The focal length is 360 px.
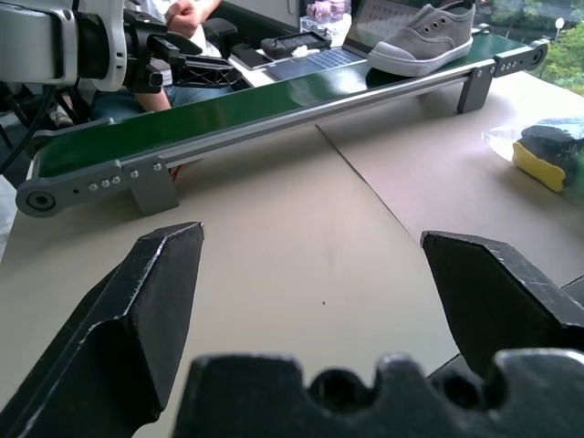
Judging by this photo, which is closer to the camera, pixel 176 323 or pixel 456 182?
pixel 176 323

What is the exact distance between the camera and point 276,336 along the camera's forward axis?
0.896ft

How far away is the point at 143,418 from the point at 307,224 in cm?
30.9

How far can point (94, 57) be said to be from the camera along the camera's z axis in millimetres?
317

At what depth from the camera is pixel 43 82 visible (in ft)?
0.994

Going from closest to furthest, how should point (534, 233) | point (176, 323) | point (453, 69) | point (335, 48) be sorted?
point (176, 323) < point (534, 233) < point (453, 69) < point (335, 48)

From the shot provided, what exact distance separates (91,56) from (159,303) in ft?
1.077

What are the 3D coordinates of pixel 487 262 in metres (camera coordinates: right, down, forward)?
(0.040, 0.009, 0.073)

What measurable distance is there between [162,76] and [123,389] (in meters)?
0.394

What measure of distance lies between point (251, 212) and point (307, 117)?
0.121m

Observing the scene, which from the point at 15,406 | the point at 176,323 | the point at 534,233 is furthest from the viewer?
the point at 534,233

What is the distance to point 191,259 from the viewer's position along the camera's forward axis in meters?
0.094

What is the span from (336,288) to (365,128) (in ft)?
0.918

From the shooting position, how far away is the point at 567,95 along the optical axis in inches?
21.55

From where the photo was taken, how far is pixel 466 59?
488mm

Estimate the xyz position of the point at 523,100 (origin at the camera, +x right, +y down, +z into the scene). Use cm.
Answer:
(35.2, -17.5, 54.3)

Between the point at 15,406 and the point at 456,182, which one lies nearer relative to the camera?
the point at 15,406

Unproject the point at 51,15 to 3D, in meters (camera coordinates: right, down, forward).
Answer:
(-0.186, -0.157, 0.280)

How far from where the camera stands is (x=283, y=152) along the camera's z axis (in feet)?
1.545

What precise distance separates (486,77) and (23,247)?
59.8cm

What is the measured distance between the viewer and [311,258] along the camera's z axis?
0.335 m

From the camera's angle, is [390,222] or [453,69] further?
[453,69]

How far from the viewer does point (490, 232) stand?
352 mm
